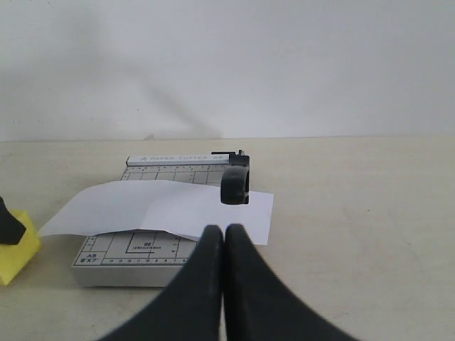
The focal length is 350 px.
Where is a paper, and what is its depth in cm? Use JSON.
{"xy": [179, 209], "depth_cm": 46.5}
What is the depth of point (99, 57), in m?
0.65
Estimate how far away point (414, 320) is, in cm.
35.6
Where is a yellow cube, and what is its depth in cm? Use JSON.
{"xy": [15, 256], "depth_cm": 41.3}
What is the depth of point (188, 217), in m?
0.45
